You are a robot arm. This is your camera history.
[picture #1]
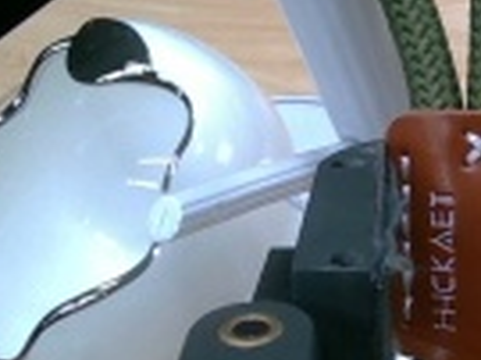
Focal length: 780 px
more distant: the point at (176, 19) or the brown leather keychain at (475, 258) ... point at (176, 19)
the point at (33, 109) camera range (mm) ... 325
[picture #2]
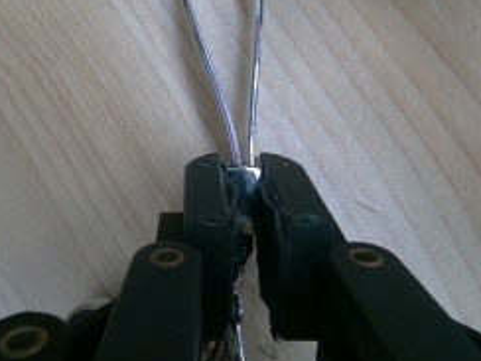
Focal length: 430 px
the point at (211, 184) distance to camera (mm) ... 84
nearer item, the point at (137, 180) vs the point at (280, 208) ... point at (280, 208)
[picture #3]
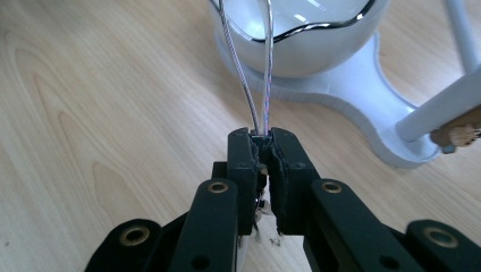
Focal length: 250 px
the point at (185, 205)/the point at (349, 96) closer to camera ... point at (185, 205)
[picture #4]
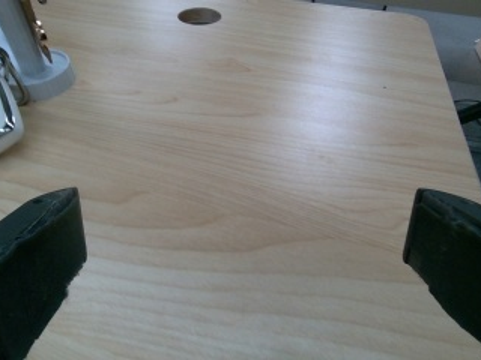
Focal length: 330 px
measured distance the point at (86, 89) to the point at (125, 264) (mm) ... 168
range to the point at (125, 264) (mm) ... 161
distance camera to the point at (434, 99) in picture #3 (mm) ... 172
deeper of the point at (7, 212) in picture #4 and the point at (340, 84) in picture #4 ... point at (340, 84) in picture #4
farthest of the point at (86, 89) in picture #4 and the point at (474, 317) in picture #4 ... point at (86, 89) in picture #4
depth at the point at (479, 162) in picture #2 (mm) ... 123
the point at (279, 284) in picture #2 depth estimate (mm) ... 80
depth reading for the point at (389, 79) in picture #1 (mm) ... 141
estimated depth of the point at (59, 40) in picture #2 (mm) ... 111
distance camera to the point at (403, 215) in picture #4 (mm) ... 195
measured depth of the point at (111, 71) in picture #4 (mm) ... 280
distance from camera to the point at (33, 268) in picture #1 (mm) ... 332
